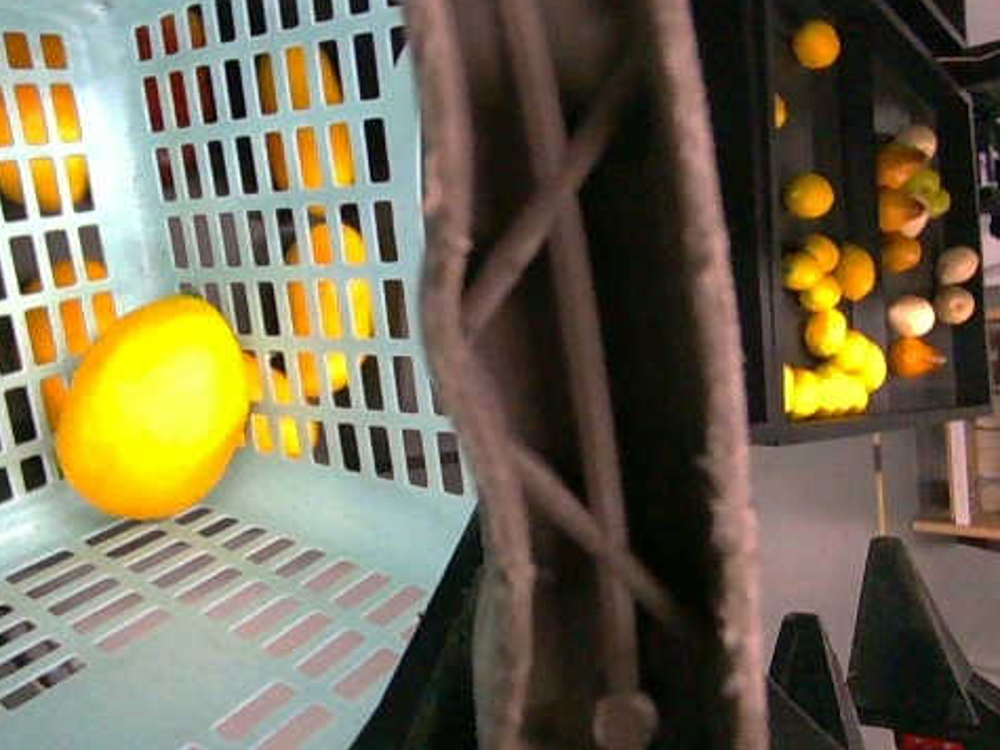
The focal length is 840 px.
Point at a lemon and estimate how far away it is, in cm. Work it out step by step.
Pixel: (150, 407)
Opposite edges: (92, 504), (221, 315)
Size in the image = sqrt((221 - 92)^2 + (504 - 315)^2) = 229 px
Real size: about 8.1 cm
Distance = focal length * real size / size in the image = 840 * 8.1 / 229 = 29.7 cm
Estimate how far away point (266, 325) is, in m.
0.316
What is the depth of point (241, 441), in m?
0.334
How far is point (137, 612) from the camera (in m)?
0.272
